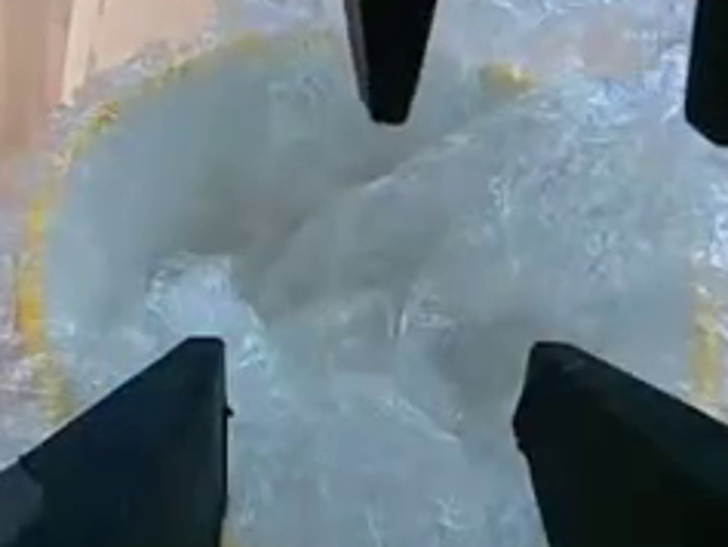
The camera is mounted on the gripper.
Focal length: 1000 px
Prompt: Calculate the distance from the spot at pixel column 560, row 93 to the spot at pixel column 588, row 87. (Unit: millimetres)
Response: 4 millimetres

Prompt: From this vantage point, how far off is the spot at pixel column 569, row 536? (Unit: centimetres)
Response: 9.6 centimetres

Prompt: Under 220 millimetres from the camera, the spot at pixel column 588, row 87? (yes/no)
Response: yes

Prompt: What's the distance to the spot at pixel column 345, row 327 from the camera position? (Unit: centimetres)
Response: 14.2 centimetres

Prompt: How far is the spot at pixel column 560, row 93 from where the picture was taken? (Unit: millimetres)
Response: 144 millimetres

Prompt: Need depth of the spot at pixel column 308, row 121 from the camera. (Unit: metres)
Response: 0.146 metres

